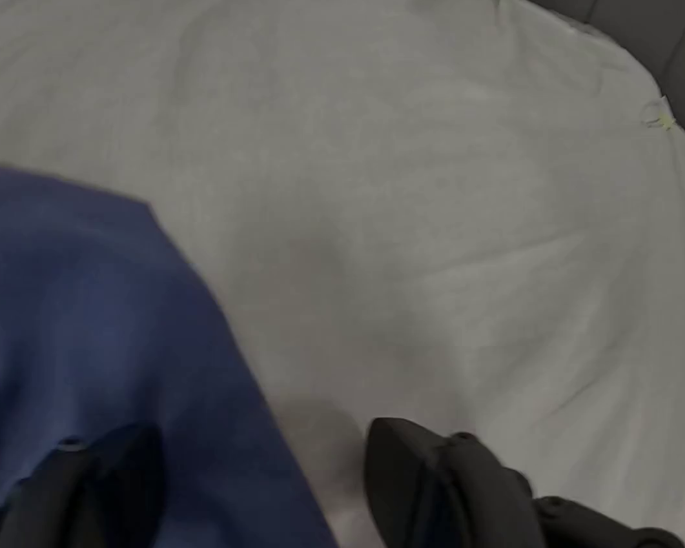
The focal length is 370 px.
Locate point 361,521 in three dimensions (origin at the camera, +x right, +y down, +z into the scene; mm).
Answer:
(9, 78, 100)

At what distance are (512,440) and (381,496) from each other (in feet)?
0.179

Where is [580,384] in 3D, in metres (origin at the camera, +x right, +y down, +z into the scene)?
(0.104, 0.047, 0.135)

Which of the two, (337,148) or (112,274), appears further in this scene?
(337,148)

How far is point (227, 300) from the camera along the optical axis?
0.126 meters

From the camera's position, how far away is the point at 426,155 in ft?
0.602

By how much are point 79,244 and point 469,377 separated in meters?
0.155

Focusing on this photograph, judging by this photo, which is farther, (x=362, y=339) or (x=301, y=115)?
(x=301, y=115)

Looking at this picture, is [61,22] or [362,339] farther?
[61,22]

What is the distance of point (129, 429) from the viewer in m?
0.091

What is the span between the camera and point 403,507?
0.289ft

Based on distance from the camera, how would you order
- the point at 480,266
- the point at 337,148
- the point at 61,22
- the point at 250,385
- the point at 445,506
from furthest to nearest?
1. the point at 61,22
2. the point at 337,148
3. the point at 480,266
4. the point at 250,385
5. the point at 445,506

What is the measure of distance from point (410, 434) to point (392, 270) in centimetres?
6.6

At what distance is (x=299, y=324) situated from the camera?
0.417 feet

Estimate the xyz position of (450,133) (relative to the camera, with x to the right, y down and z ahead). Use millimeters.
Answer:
(65, -79, 197)

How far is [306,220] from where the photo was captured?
0.149 m

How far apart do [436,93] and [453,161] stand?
66 mm

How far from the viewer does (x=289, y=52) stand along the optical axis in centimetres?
21.9

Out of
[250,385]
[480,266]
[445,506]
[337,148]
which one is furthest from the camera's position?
[337,148]

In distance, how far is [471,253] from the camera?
0.157m

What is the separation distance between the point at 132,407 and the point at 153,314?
0.034 metres

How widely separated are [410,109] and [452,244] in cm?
9.5

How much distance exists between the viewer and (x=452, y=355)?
0.132 meters
